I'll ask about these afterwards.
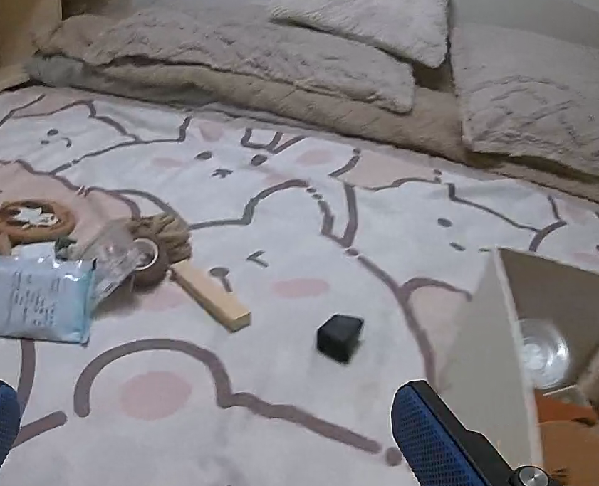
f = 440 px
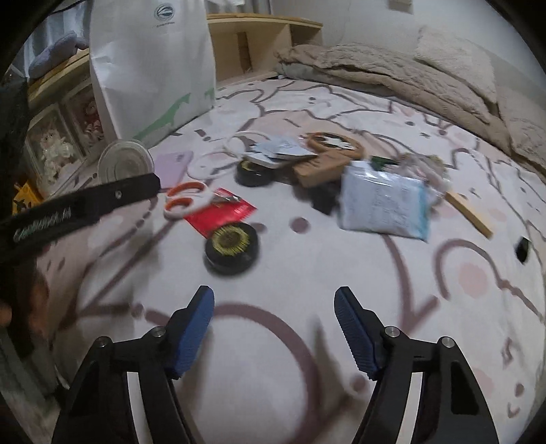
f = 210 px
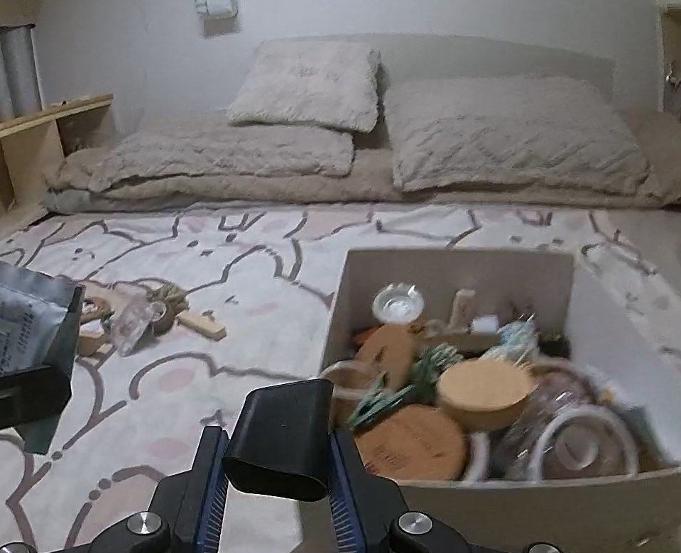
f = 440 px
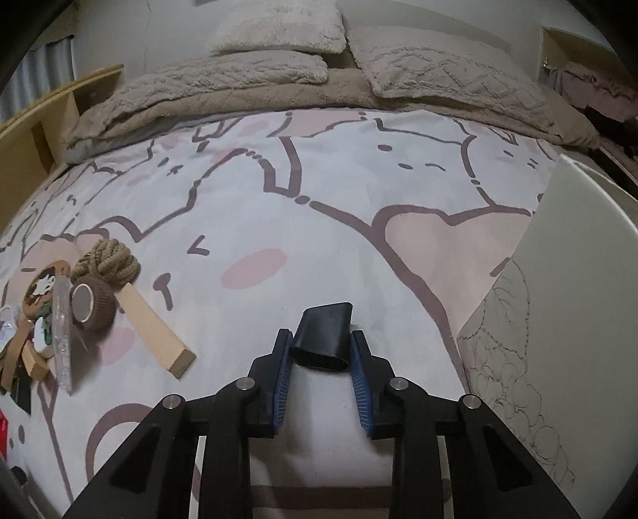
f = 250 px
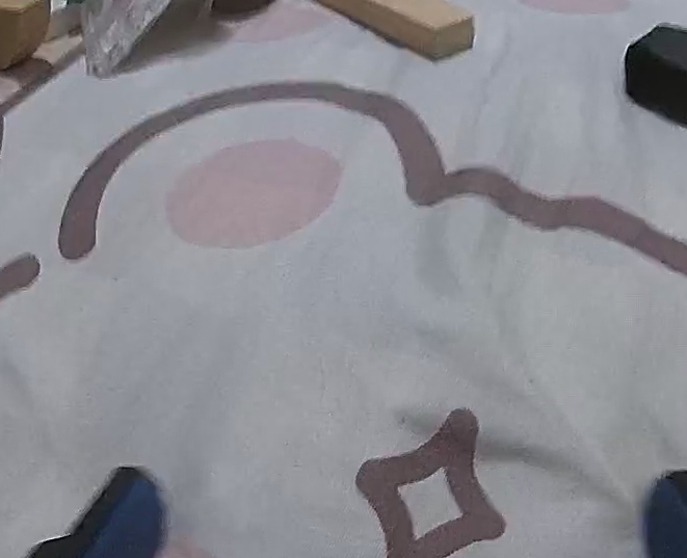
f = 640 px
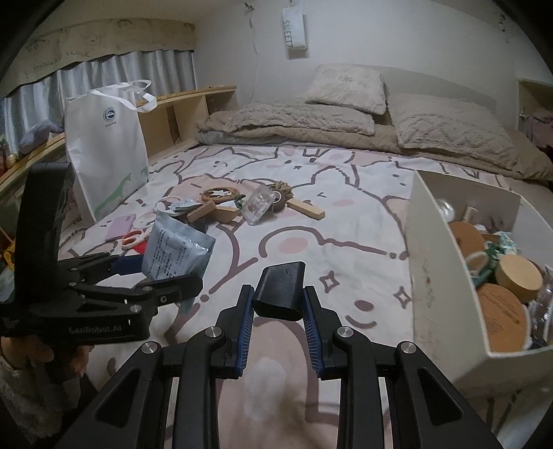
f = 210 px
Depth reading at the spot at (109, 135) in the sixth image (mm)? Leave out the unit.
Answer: 392
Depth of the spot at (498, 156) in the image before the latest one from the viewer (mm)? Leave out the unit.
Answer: 165
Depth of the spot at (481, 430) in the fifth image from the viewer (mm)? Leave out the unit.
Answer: 113
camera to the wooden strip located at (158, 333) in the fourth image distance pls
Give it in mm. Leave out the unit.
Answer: 117
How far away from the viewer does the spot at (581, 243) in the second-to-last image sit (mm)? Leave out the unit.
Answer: 143
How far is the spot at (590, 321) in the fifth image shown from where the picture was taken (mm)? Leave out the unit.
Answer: 128
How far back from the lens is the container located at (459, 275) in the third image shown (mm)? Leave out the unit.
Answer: 459
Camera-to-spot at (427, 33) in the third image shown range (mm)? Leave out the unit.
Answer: 1186
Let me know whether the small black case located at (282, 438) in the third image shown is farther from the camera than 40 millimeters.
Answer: Yes.
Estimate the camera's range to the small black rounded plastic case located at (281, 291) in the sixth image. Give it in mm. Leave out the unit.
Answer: 109
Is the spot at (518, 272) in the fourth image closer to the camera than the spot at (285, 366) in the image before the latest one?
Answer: Yes.
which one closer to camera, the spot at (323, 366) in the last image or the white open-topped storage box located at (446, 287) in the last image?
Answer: spot at (323, 366) in the last image
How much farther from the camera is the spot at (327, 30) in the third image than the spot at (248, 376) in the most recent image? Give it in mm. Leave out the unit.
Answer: 1031
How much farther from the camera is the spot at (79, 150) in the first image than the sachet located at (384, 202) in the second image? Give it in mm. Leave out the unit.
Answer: 384
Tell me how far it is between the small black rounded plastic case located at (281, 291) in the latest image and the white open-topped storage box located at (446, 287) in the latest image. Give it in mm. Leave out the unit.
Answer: 140
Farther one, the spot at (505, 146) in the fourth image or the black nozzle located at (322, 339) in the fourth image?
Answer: spot at (505, 146) in the fourth image
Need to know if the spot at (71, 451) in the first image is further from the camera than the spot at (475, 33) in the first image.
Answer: No.
